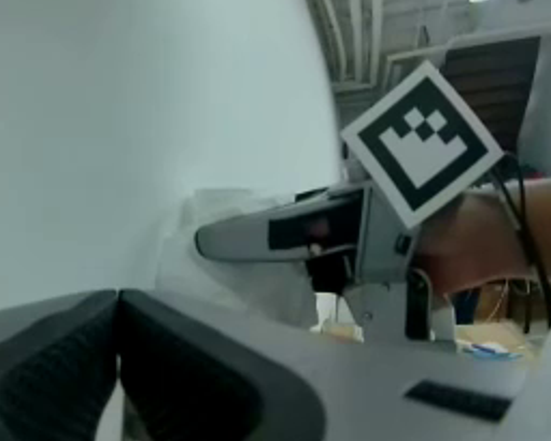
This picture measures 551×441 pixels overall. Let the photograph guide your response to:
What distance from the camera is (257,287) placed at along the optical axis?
235mm

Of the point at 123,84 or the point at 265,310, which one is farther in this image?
the point at 265,310

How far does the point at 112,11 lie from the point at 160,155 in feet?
0.38

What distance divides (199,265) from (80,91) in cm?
14.5

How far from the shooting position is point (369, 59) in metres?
3.10

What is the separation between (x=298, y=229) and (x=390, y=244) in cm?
5.2

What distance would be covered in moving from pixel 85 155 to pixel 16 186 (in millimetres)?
50

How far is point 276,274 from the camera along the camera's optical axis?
0.774 feet

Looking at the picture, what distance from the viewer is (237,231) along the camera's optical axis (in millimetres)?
218

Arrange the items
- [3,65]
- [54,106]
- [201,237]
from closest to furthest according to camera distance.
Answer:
[3,65]
[54,106]
[201,237]

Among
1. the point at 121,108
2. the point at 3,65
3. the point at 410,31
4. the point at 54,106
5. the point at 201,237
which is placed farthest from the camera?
the point at 410,31

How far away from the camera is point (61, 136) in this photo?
0.14 m

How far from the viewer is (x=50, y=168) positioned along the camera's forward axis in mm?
132

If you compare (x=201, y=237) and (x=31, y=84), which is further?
(x=201, y=237)

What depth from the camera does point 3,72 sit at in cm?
9.6

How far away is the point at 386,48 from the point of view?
3228 mm

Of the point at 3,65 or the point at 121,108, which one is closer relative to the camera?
the point at 3,65

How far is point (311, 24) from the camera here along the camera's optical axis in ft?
6.14

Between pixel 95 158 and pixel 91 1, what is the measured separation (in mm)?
104

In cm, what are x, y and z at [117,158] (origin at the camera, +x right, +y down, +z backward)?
(-9.6, -3.7, -18.5)

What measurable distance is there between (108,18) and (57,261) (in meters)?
0.16

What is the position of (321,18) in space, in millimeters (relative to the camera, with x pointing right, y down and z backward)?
(461, -1464, -2318)

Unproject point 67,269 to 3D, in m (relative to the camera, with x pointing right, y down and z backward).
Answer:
(-0.103, 0.031, -0.149)
